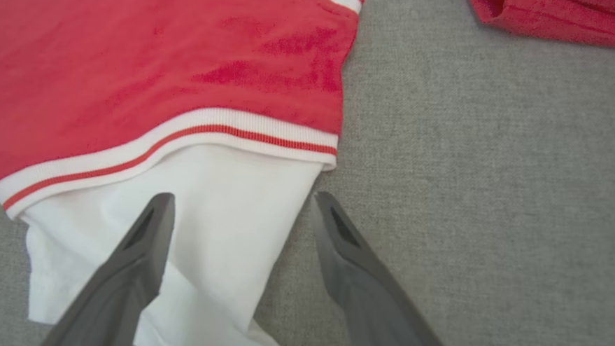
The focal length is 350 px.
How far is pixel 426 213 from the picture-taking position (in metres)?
0.135

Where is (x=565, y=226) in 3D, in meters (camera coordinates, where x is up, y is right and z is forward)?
(-0.019, 0.090, 0.134)

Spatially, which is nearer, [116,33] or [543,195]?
[543,195]

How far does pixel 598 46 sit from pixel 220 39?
16.2 cm

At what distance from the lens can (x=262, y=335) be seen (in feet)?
0.409

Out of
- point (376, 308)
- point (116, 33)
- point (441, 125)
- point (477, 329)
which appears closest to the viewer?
point (376, 308)

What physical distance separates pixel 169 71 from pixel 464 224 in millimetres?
138

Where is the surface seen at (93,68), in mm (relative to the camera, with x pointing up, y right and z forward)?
(55, -111, 163)

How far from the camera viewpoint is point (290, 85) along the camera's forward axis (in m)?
0.147

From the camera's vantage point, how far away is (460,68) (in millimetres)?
156

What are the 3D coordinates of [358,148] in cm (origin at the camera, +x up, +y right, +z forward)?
(1.0, 2.0, 14.4)

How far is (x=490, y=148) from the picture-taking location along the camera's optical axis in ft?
0.470

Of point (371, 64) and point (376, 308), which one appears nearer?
point (376, 308)

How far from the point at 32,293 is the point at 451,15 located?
0.725ft

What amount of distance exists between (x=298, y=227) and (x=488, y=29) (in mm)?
122

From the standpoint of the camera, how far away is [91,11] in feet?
0.596

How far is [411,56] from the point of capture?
6.27 inches

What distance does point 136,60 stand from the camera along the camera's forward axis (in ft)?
0.532

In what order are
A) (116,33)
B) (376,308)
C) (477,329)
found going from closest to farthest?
(376,308) → (477,329) → (116,33)

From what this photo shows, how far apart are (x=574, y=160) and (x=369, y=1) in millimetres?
110

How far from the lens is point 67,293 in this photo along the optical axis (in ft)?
0.399

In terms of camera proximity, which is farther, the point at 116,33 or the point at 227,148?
the point at 116,33

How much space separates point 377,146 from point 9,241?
0.169 m
